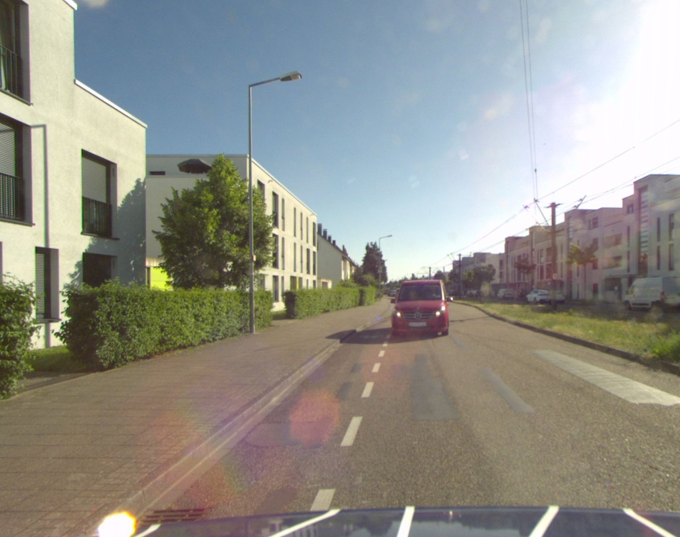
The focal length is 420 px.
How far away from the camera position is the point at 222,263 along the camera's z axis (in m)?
15.7

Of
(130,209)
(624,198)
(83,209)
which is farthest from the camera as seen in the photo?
(624,198)

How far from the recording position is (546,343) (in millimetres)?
11104

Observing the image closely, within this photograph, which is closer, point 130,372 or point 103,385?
point 103,385

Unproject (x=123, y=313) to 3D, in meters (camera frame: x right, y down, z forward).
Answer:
(-3.91, 0.88, 8.75)

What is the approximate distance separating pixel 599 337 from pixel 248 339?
33.9ft

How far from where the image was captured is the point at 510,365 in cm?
829

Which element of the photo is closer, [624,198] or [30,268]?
[30,268]

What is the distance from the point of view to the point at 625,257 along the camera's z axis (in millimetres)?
43270

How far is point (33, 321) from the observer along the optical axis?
6496 mm

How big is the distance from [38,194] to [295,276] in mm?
24837

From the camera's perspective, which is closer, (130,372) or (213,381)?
(213,381)

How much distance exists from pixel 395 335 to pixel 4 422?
10.1 meters

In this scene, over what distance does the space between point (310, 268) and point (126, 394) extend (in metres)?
34.4

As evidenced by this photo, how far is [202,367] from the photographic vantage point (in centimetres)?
918

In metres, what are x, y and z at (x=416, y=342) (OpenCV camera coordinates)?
(2.49, 2.32, 12.97)

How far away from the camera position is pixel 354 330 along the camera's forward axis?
1722 cm

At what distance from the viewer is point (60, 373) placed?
8.68 m

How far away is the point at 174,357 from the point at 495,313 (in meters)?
17.0

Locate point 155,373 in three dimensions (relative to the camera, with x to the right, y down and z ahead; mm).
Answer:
(-3347, 2004, 8621)

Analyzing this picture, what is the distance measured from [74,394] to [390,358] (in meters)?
6.13

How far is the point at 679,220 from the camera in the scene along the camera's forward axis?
34282 mm

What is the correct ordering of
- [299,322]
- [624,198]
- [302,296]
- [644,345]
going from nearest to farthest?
[644,345], [299,322], [302,296], [624,198]
